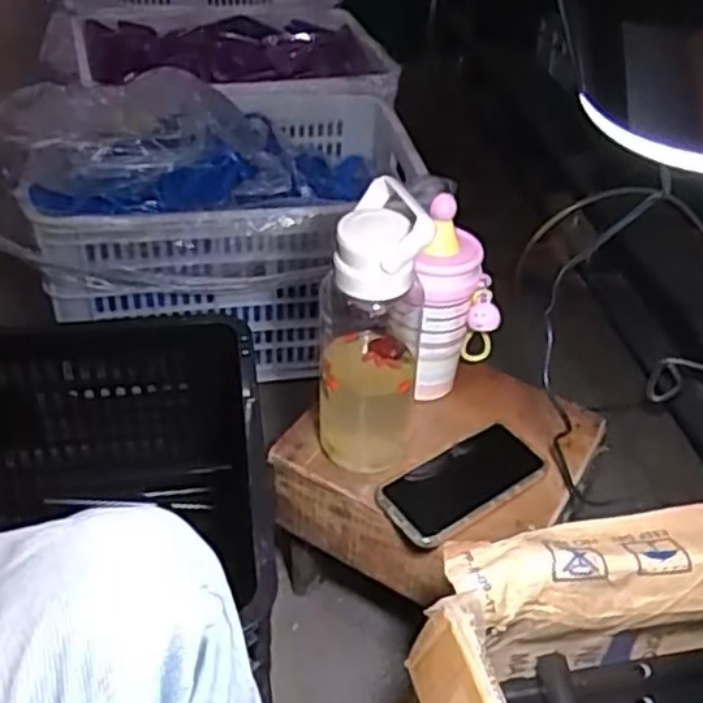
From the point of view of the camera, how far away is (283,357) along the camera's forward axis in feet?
3.875

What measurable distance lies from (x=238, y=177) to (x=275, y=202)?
0.221 ft

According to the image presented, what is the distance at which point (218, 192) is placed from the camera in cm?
102.1

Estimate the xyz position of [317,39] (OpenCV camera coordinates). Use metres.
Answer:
(-0.061, -0.550, 1.390)

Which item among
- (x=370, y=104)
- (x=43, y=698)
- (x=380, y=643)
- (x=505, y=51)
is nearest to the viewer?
(x=43, y=698)

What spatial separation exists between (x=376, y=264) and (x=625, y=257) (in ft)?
2.392

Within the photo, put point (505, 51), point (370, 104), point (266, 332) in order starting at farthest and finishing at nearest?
point (505, 51)
point (370, 104)
point (266, 332)

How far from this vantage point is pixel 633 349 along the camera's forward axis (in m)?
1.203

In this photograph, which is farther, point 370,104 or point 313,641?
point 370,104

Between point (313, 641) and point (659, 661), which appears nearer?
point (659, 661)

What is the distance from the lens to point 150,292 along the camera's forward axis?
1.032m

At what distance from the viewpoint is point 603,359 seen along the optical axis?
122.6 cm

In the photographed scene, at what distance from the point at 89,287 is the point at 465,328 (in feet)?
1.631

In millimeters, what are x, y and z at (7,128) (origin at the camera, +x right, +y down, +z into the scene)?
(-390, -254, 909)

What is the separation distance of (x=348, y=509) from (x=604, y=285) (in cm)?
67.7

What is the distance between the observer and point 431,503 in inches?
36.69

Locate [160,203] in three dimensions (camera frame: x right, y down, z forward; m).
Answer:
(-0.231, -0.179, 0.969)

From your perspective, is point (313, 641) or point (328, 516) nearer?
point (328, 516)

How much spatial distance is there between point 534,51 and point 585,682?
1310 millimetres

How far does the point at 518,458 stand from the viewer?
2.885ft

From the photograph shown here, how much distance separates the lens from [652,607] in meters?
0.573

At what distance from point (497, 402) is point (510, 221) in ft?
2.630

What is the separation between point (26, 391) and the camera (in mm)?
842
